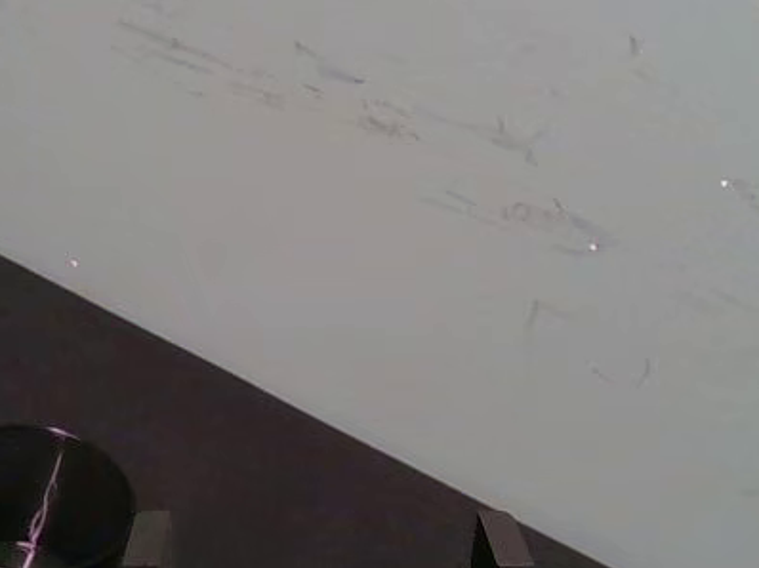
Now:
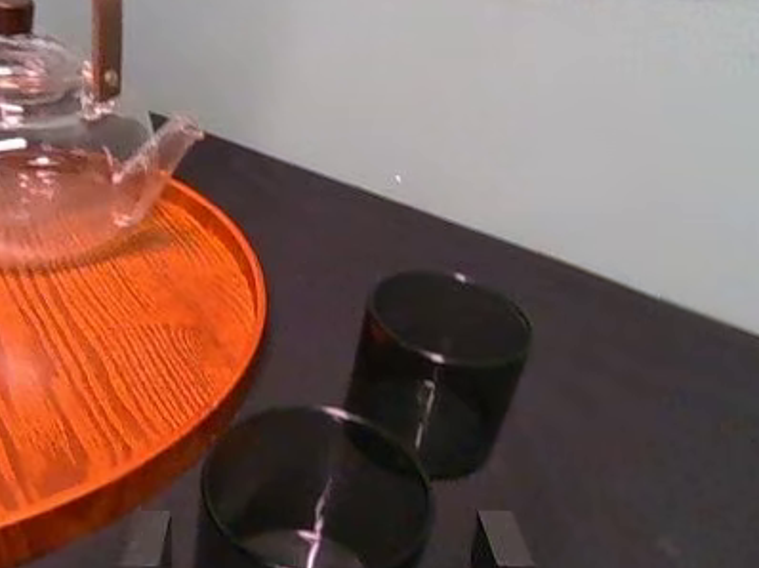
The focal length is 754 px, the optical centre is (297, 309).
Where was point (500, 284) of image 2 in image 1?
[160, 405]
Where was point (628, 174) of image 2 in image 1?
[306, 294]
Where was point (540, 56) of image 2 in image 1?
[225, 159]
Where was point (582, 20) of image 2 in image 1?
[268, 130]
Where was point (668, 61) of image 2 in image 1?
[347, 188]
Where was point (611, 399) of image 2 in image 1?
[250, 559]
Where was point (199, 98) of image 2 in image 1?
out of view
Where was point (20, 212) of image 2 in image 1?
out of view
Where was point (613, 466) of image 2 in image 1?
out of view
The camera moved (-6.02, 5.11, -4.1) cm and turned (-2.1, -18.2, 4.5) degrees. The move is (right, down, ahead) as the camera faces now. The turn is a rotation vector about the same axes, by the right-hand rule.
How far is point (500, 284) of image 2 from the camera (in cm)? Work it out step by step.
In image 1: (160, 405)
Lens distortion: small
Without the rotation = (160, 405) rotated by (2.1, 18.2, -4.5) degrees = (408, 377)
Disparity in y = 377 - 284 = 93 px
Pixels from centre = 377 - 309 = 68 px
Depth = (focal length · move down - pixels from centre · move ahead) / disparity = (754 · 5.11 - 68 · (-4.1)) / 93 = (3852.94 - (-278.8)) / 93 = 4131.74 / 93 = 44.4 cm
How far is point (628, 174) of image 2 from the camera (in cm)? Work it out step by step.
In image 1: (306, 294)
Lens distortion: small
Without the rotation = (306, 294) rotated by (2.1, 18.2, -4.5) degrees = (552, 254)
Disparity in y = 254 - 174 = 80 px
Pixels from centre = 254 - 309 = -55 px
Depth = (focal length · move down - pixels from centre · move ahead) / disparity = (754 · 5.11 - (-55) · (-4.1)) / 80 = (3852.94 - 225.5) / 80 = 3627.44 / 80 = 45.3 cm
